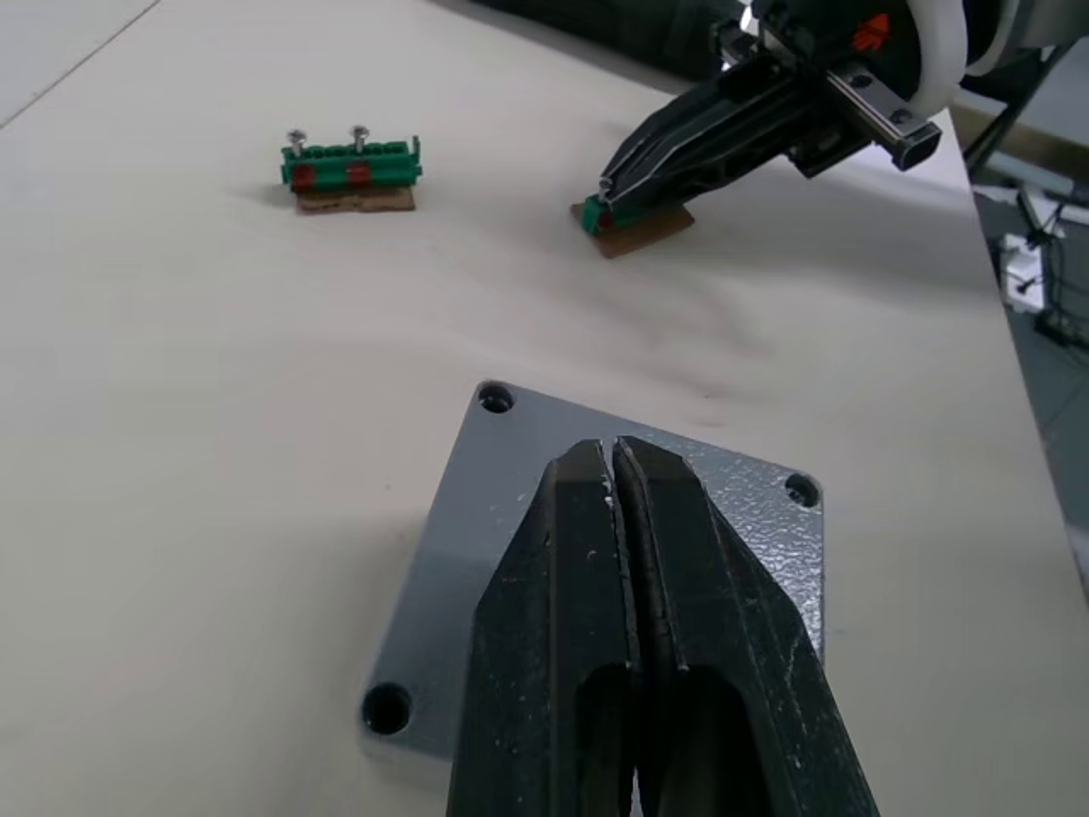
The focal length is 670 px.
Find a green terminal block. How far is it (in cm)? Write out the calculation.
Location: (337, 169)
Endpoints: (283, 162), (419, 162)
Apparent span = 419 - 283 = 136 px
Real span ≈ 4.7 cm
Depth = focal length * real span / apparent span = 670 * 4.7 / 136 = 23.2 cm
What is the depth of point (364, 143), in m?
0.238
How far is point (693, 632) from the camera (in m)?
0.059
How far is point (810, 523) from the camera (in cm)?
13.4
